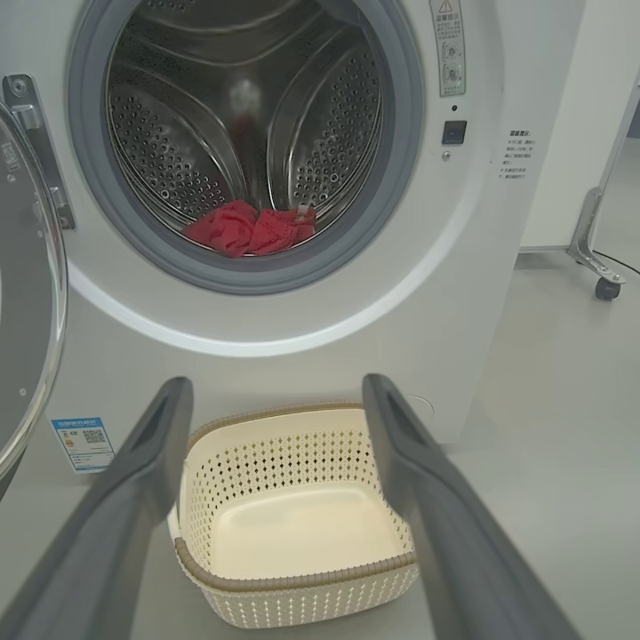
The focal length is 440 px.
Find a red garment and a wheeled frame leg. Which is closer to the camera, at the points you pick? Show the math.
Red garment: pixel (284, 228), depth ≈ 52.7 cm
Wheeled frame leg: pixel (580, 252), depth ≈ 111.0 cm
Comparison: 52.7 < 111.0
Answer: red garment
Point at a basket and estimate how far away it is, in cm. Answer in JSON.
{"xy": [292, 539], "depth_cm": 53.4}
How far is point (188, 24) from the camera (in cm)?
61.6
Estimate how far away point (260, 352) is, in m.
0.514
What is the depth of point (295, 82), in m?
0.623
